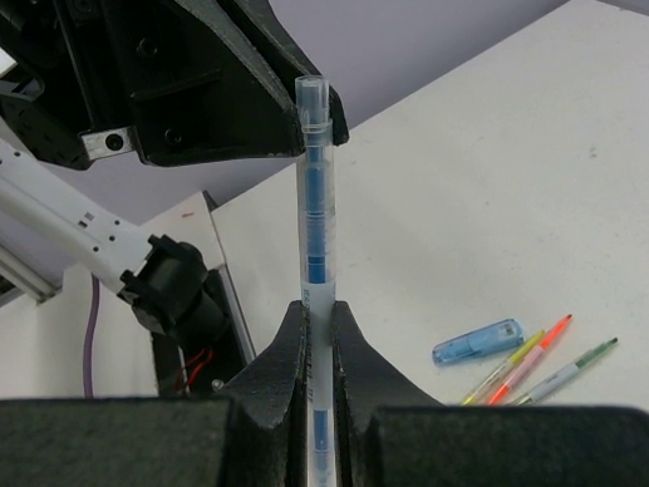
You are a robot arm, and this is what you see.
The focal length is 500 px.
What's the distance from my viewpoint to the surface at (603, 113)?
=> 0.605 m
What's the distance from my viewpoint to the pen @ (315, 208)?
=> 0.123 m
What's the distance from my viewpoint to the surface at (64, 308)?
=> 0.759 m
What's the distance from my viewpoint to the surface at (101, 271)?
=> 0.485 m
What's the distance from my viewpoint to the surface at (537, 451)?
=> 0.032 m
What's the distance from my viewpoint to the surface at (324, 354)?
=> 0.137 m
